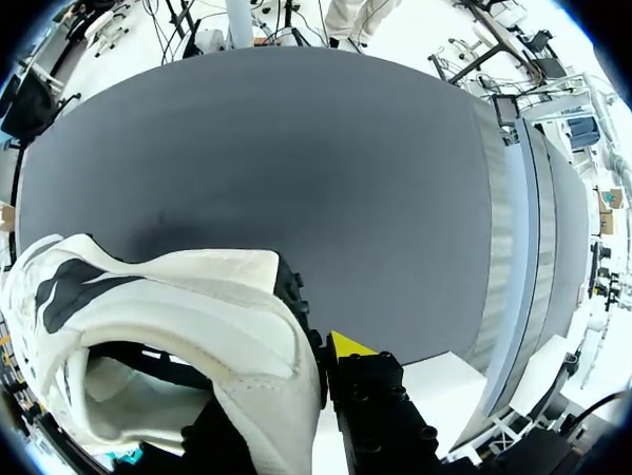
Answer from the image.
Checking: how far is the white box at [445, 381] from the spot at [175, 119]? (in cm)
Around 70.8 centimeters.
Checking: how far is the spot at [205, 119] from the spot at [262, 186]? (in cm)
Around 16.9 centimeters.
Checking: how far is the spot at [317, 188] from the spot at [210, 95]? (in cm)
Around 27.1 centimeters.
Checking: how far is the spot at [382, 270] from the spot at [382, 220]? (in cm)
Around 8.9 centimeters.
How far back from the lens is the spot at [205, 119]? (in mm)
319 millimeters, roughly.
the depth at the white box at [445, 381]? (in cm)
Approximately 30.8 centimeters.
